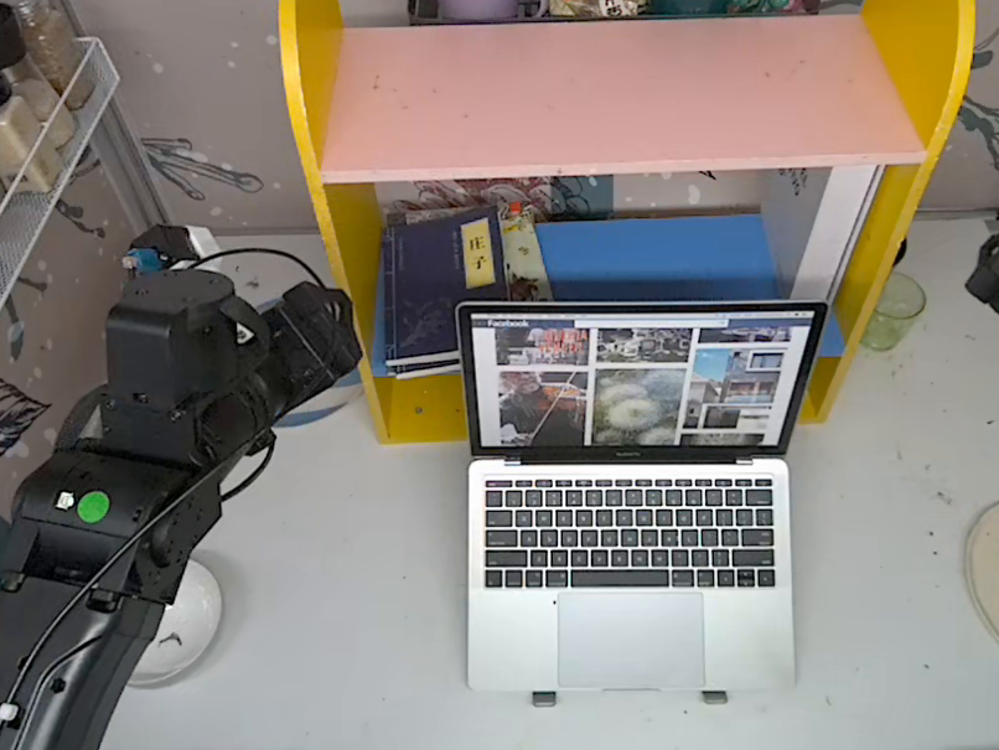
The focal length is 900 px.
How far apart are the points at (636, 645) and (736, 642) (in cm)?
9.4
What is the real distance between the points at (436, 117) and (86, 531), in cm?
44.3
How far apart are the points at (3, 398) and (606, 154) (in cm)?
68.8
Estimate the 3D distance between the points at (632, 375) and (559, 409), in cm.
7.7
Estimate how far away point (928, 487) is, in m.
0.98
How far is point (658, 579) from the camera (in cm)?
84.5
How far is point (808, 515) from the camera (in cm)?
97.4
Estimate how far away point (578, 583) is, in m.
0.84
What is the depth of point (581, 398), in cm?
79.8
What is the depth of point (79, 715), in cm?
46.9
